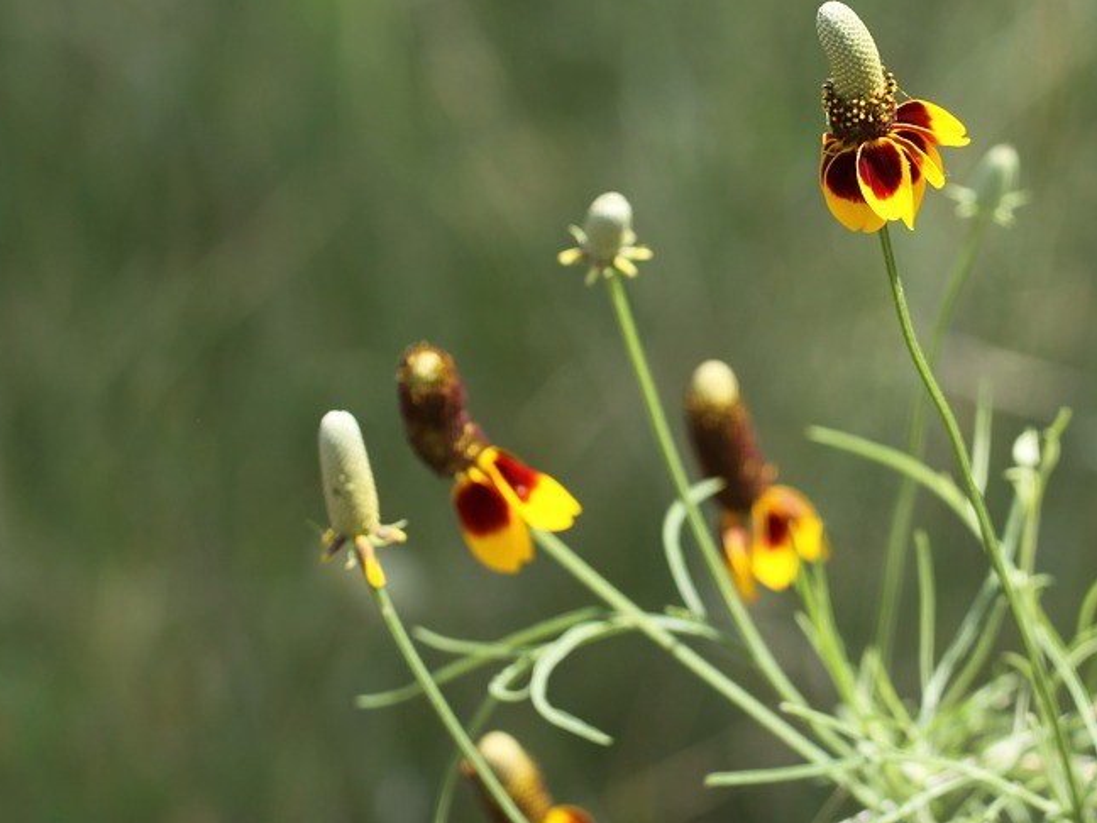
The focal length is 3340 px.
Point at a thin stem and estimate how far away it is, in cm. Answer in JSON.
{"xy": [991, 546], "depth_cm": 52.5}
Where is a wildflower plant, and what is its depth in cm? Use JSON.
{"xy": [957, 654], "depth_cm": 66.6}
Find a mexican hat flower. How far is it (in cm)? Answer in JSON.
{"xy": [749, 490], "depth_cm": 64.7}
